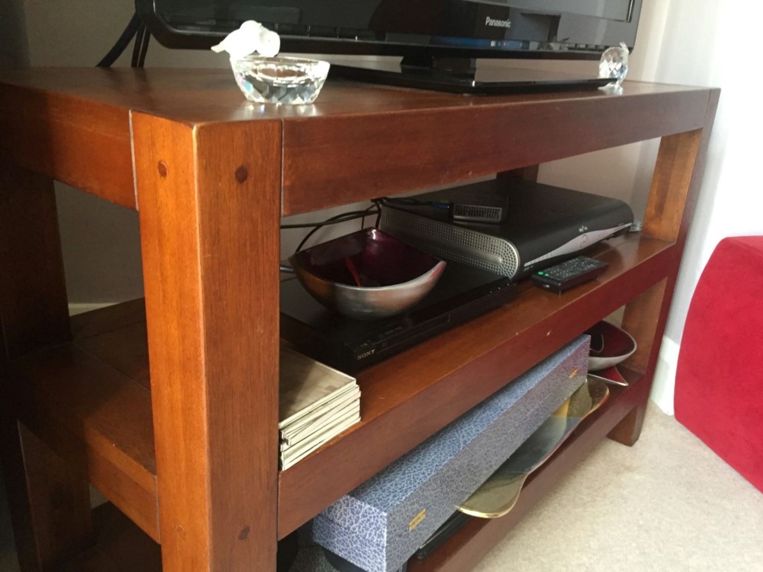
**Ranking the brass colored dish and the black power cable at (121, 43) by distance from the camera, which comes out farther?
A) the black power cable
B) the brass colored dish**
B

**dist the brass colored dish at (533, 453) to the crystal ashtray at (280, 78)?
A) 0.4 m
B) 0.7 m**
B

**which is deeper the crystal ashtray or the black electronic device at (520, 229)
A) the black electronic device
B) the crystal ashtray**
A

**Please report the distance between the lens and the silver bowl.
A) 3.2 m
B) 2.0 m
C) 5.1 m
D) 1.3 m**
D

